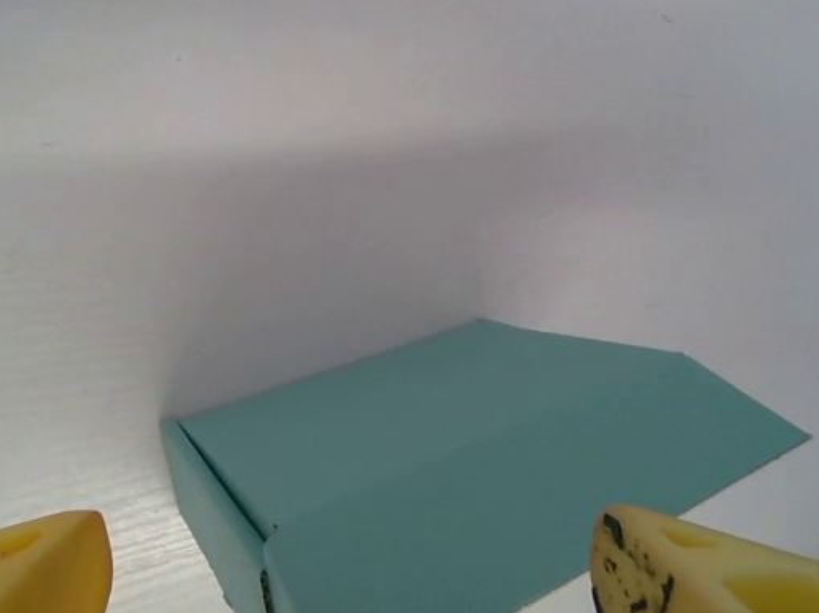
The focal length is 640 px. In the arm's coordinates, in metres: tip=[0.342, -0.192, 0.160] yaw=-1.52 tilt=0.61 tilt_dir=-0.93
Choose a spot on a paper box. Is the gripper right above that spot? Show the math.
Paper box: pixel (477, 470)
Going straight down, the gripper lands at: (143, 357)
Error right in the picture ≈ 0.067 m
Error up in the picture ≈ -0.019 m
Picture right, in the arm's axes = (cos(yaw), sin(yaw)) = (cos(-1.52), sin(-1.52)) = (0.051, -0.999)
Picture up, in the arm's axes = (-sin(yaw), cos(yaw)) = (0.999, 0.051)
Move = error right * picture right + error up * picture up = 0.067 * (0.051, -0.999) + (-0.019) * (0.999, 0.051) = (-0.016, -0.068) m
Goal = tip + move = (0.342, -0.192) + (-0.016, -0.068) = (0.326, -0.260) m
Distance to move = sqrt((-0.016)^2 + (-0.068)^2) = 0.070 m
Lined up (within 0.02 m)? 0.070 >= 0.02, so no
